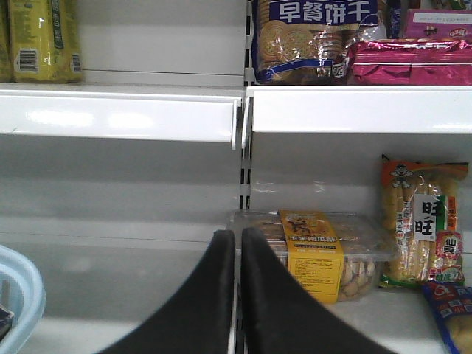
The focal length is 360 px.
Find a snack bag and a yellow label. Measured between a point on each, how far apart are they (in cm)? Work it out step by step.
Snack bag: at (425, 225), depth ≈ 56.0 cm
Yellow label: at (310, 254), depth ≈ 48.1 cm
Gap across the image ≈ 19.2 cm
Depth gap = 56.0 - 48.1 = 7.9 cm
Straight-line distance = sqrt(gap across the image^2 + depth gap^2) = sqrt(19.2^2 + 7.9^2) = 20.8 cm
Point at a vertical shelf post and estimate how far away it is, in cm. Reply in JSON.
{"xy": [243, 155], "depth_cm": 62.6}
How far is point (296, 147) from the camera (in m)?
0.617
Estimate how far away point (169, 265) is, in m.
0.622
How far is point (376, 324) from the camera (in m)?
0.479
